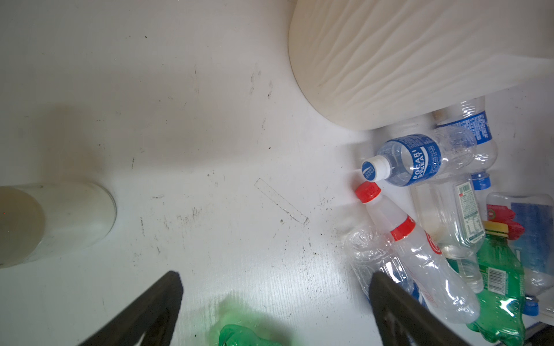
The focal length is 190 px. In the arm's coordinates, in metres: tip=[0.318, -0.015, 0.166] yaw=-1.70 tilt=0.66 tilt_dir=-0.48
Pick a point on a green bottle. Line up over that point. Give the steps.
Green bottle: at (499, 323)
Going straight down, the gripper lands at: (244, 233)
Offset right in the picture ≈ 0.356 m
Offset up in the picture ≈ -0.123 m
Picture right, in the arm's axes = (cos(yaw), sin(yaw)) = (cos(-1.70), sin(-1.70)) = (-0.129, -0.992)
Picture up, in the arm's axes = (-sin(yaw), cos(yaw)) = (0.992, -0.129)
Move = offset right × picture right + offset up × picture up = 0.356 × (-0.129, -0.992) + (-0.123) × (0.992, -0.129) = (-0.168, -0.337) m
New position = tip + move = (0.318, -0.015) + (-0.168, -0.337) = (0.150, -0.352) m
Distance to move = √((-0.168)² + (-0.337)²) = 0.377 m
Already lined up (within 0.02 m)? 0.377 ≥ 0.02, so no
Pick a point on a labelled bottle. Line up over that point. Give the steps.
Labelled bottle: at (447, 293)
Going straight down, the gripper lands at: (244, 233)
Offset right in the picture ≈ 0.248 m
Offset up in the picture ≈ -0.071 m
Picture right, in the arm's axes = (cos(yaw), sin(yaw)) = (cos(-1.70), sin(-1.70)) = (-0.129, -0.992)
Picture up, in the arm's axes = (-sin(yaw), cos(yaw)) = (0.992, -0.129)
Move = offset right × picture right + offset up × picture up = 0.248 × (-0.129, -0.992) + (-0.071) × (0.992, -0.129) = (-0.102, -0.237) m
New position = tip + move = (0.318, -0.015) + (-0.102, -0.237) = (0.216, -0.252) m
Distance to move = √((-0.102)² + (-0.237)²) = 0.258 m
Already lined up (within 0.02 m)? 0.258 ≥ 0.02, so no
